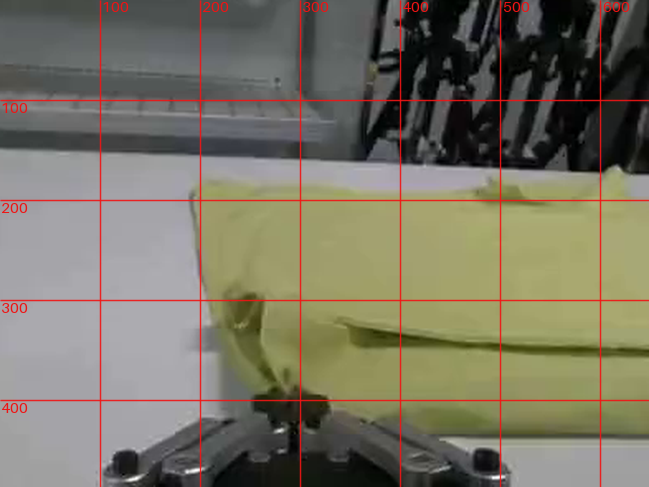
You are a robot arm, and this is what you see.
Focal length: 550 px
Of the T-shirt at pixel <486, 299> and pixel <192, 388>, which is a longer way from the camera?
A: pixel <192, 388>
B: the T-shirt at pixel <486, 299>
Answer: B: the T-shirt at pixel <486, 299>
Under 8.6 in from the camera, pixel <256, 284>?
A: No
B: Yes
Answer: A: No
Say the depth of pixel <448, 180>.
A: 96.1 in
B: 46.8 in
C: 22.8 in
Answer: C: 22.8 in
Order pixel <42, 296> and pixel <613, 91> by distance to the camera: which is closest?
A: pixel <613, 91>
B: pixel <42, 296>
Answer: B: pixel <42, 296>
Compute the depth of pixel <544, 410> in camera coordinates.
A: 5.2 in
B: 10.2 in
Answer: B: 10.2 in
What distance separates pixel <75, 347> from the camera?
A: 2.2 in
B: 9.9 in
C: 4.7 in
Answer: B: 9.9 in
